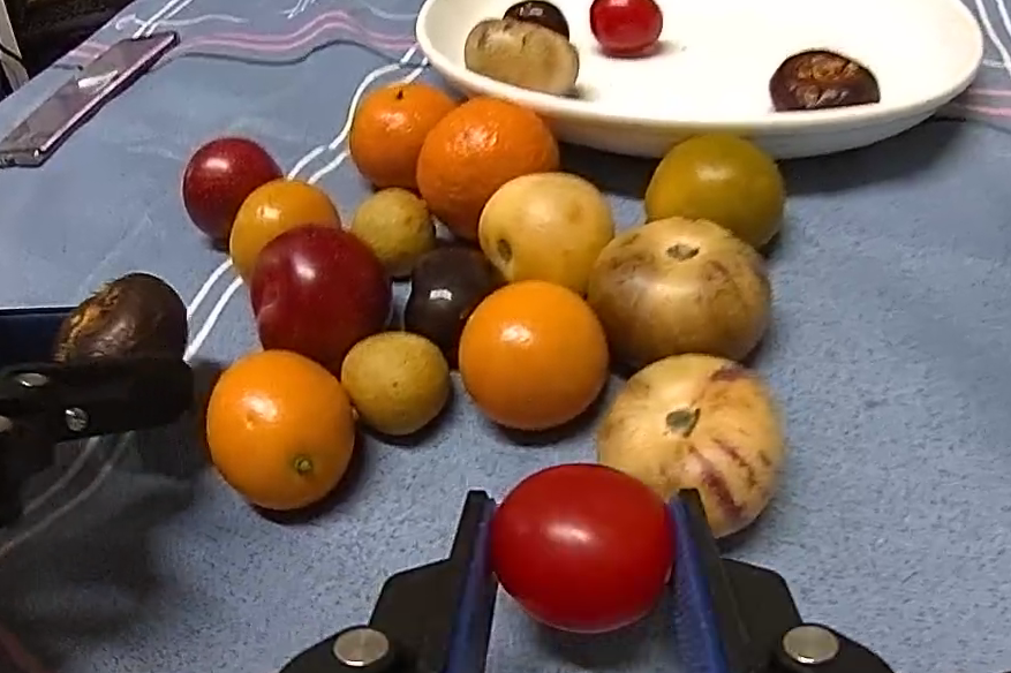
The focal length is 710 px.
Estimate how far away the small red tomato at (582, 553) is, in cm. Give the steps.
Real span ≈ 2.7 cm
Opposite edges: (582, 463), (582, 632)
Span in the image = 632 - 463 = 169 px
Depth = focal length × real span / span in the image = 710 × 2.7 / 169 = 11.3 cm
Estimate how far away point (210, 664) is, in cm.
13.2
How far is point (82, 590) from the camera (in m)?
0.143
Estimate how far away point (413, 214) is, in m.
0.213
